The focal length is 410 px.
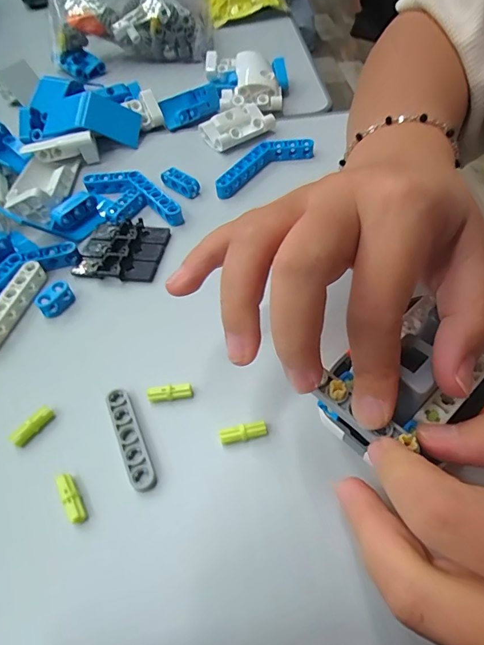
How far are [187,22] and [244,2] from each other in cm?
12.0

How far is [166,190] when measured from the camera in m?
0.297

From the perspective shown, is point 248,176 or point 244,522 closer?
point 244,522

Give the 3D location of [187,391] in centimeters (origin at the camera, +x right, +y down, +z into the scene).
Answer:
(-2.5, 3.2, 18.9)

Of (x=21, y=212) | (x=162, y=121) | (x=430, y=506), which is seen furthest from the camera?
(x=162, y=121)

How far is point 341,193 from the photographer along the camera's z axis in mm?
141

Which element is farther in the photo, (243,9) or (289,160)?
(243,9)

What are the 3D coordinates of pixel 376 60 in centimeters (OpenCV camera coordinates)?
(9.7, -18.9, 30.2)

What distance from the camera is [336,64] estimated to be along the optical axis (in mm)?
1768

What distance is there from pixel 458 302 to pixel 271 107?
0.264 meters

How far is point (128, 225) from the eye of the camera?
0.265m

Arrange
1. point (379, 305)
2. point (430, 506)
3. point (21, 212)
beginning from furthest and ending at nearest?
1. point (21, 212)
2. point (379, 305)
3. point (430, 506)

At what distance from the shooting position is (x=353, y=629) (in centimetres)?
13.1

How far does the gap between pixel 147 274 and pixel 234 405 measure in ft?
0.322

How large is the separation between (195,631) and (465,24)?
353 millimetres

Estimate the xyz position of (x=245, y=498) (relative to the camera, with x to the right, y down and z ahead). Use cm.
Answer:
(0.2, 7.1, 16.4)

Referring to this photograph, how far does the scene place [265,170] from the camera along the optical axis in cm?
29.9

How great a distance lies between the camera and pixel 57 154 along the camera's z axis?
11.91 inches

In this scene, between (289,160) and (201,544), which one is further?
(289,160)

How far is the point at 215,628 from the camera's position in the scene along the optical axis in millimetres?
136

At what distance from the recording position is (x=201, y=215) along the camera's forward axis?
0.277m

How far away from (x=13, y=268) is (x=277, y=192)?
0.174 meters

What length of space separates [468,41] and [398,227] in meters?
0.215
